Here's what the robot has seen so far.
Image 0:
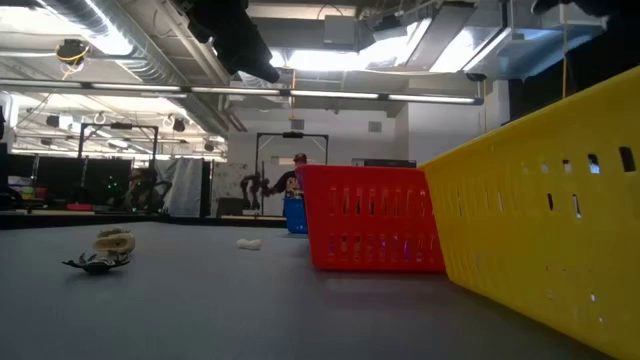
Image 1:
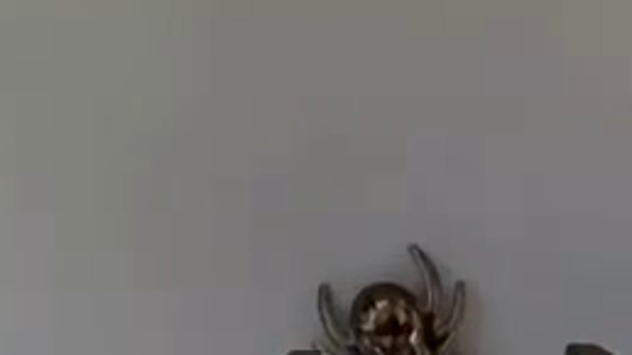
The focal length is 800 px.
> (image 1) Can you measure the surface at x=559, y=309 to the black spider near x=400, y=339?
0.027 metres
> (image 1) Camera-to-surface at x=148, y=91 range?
0.141 metres
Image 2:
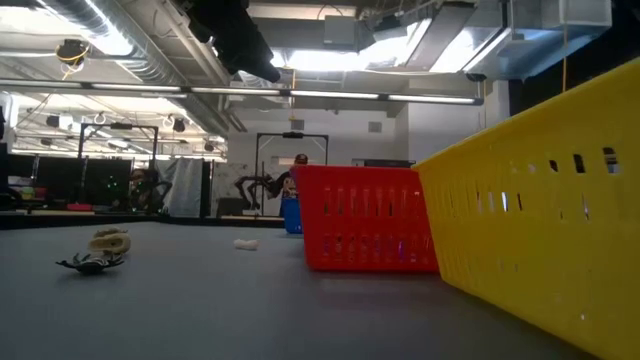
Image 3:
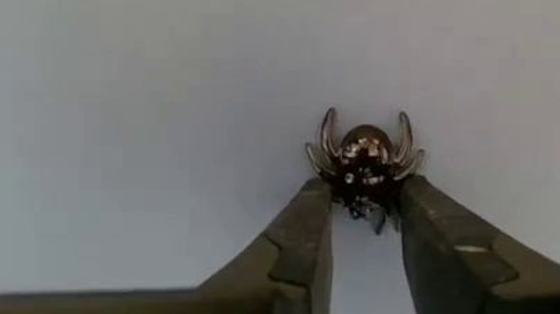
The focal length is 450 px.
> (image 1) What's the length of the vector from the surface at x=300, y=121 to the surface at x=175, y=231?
0.029 metres
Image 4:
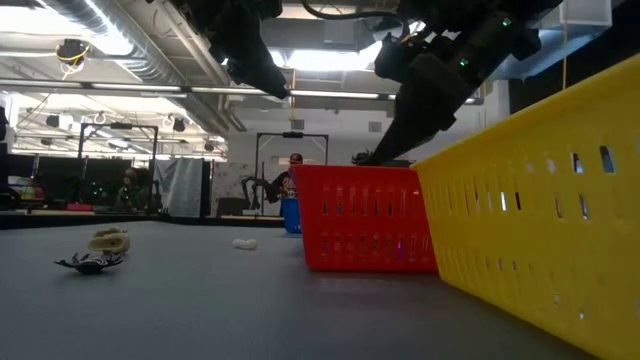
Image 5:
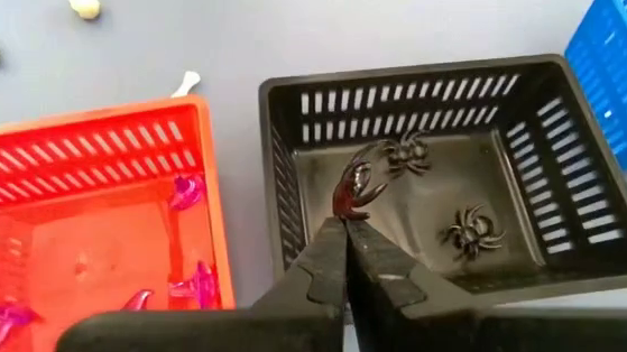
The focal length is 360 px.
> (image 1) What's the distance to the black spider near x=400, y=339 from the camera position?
0.132 metres
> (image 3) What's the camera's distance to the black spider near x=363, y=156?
0.094 metres
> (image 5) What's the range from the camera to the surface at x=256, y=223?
0.202 metres
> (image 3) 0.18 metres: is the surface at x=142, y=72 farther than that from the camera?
No
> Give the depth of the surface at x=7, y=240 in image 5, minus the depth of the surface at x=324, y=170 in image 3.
0.095 metres
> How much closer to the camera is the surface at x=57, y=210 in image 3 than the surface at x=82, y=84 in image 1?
0.041 metres
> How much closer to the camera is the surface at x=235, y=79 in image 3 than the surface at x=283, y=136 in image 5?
0.097 metres
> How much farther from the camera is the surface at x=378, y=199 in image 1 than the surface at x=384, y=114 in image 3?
0.041 metres
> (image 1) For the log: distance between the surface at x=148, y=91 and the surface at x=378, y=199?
0.044 metres
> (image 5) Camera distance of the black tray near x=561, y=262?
0.184 metres
